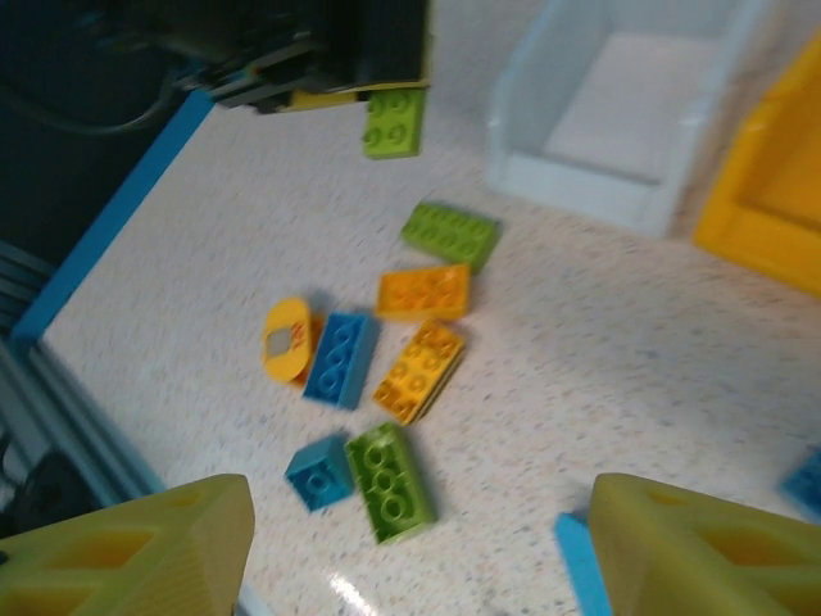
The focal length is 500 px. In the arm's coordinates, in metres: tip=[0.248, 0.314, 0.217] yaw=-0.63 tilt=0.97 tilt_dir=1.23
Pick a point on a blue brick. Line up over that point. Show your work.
Blue brick: at (799, 490)
Spot straight below the gripper: (559, 535)
Offset right in the image: about 0.107 m
Offset up in the image: about 0.018 m
Image right, in the arm's axes = (cos(yaw), sin(yaw)) = (cos(-0.63), sin(-0.63)) = (0.808, -0.589)
Image up, in the arm's axes = (-sin(yaw), cos(yaw)) = (0.589, 0.808)
Move = offset right * image right + offset up * image up = 0.107 * (0.808, -0.589) + 0.018 * (0.589, 0.808) = (0.097, -0.048) m
Target = tip + move = (0.248, 0.314) + (0.097, -0.048) = (0.345, 0.266) m
Length of the move = sqrt(0.097^2 + (-0.048)^2) = 0.108 m
Already lined up (within 0.02 m)? 0.108 >= 0.02, so no
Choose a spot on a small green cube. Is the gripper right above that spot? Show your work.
Small green cube: at (394, 109)
Spot straight below the gripper: (559, 535)
Offset right in the image: about -0.041 m
Offset up in the image: about 0.192 m
Image right, in the arm's axes = (cos(yaw), sin(yaw)) = (cos(-0.63), sin(-0.63)) = (0.808, -0.589)
Image up, in the arm's axes = (-sin(yaw), cos(yaw)) = (0.589, 0.808)
Move = offset right * image right + offset up * image up = -0.041 * (0.808, -0.589) + 0.192 * (0.589, 0.808) = (0.080, 0.179) m
Target = tip + move = (0.248, 0.314) + (0.080, 0.179) = (0.328, 0.493) m
Length of the move = sqrt(0.080^2 + 0.179^2) = 0.196 m
Lined up (within 0.02 m)? 0.196 >= 0.02, so no
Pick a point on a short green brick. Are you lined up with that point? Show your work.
Short green brick: at (452, 234)
Spot straight below the gripper: (559, 535)
Offset right in the image: about -0.048 m
Offset up in the image: about 0.189 m
Image right, in the arm's axes = (cos(yaw), sin(yaw)) = (cos(-0.63), sin(-0.63)) = (0.808, -0.589)
Image up, in the arm's axes = (-sin(yaw), cos(yaw)) = (0.589, 0.808)
Move = offset right * image right + offset up * image up = -0.048 * (0.808, -0.589) + 0.189 * (0.589, 0.808) = (0.073, 0.181) m
Target = tip + move = (0.248, 0.314) + (0.073, 0.181) = (0.321, 0.495) m
Length of the move = sqrt(0.073^2 + 0.181^2) = 0.195 m
Lined up (within 0.02 m)? 0.195 >= 0.02, so no
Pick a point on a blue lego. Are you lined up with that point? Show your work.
Blue lego: at (338, 375)
Spot straight below the gripper: (559, 535)
Offset right in the image: about -0.134 m
Offset up in the image: about 0.102 m
Image right, in the arm's axes = (cos(yaw), sin(yaw)) = (cos(-0.63), sin(-0.63)) = (0.808, -0.589)
Image up, in the arm's axes = (-sin(yaw), cos(yaw)) = (0.589, 0.808)
Move = offset right * image right + offset up * image up = -0.134 * (0.808, -0.589) + 0.102 * (0.589, 0.808) = (-0.048, 0.161) m
Target = tip + move = (0.248, 0.314) + (-0.048, 0.161) = (0.200, 0.475) m
Length of the move = sqrt((-0.048)^2 + 0.161^2) = 0.168 m
Lined up (within 0.02 m)? 0.168 >= 0.02, so no
